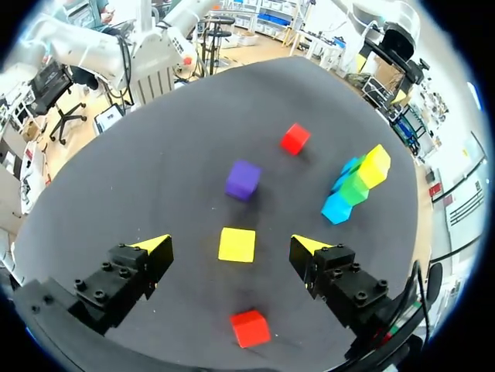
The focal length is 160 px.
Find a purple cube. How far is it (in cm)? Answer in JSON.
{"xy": [243, 180], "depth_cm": 16.8}
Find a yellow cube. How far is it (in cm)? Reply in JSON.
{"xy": [236, 240], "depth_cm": 13.9}
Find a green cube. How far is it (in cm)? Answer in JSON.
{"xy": [353, 190], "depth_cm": 16.1}
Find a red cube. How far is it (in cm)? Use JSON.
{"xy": [296, 136], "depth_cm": 21.3}
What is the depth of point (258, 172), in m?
0.174
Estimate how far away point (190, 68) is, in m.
1.706
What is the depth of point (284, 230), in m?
0.181
